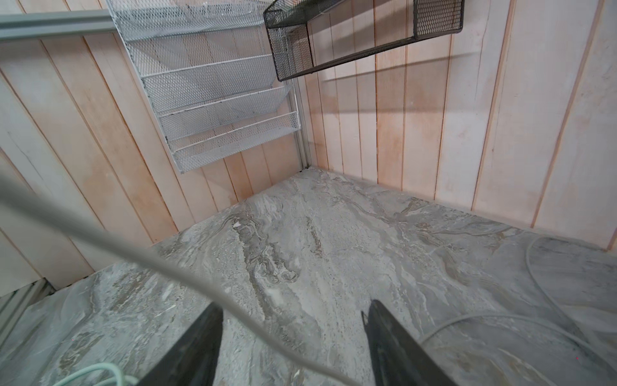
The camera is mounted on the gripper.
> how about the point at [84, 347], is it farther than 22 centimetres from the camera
yes
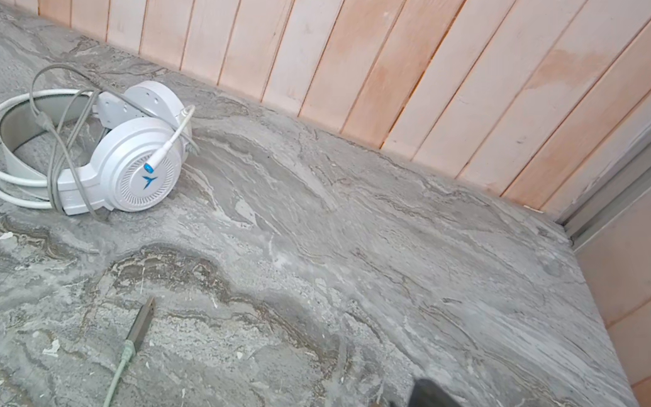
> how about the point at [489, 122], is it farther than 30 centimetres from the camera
yes
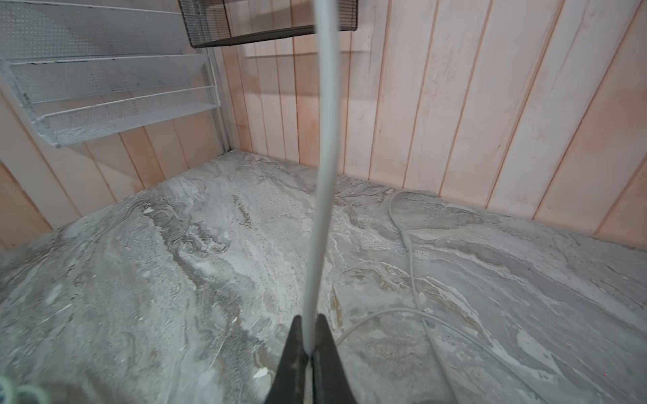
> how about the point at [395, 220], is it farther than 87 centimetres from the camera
no
